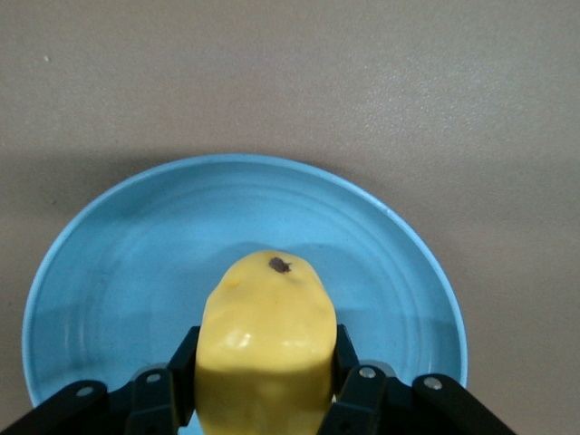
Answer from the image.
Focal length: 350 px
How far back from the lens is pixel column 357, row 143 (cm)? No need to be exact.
16 cm
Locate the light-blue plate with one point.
column 117, row 272
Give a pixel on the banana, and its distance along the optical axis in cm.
I can't answer that: there isn't a banana in the photo.
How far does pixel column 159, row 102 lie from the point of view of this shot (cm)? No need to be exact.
16 cm
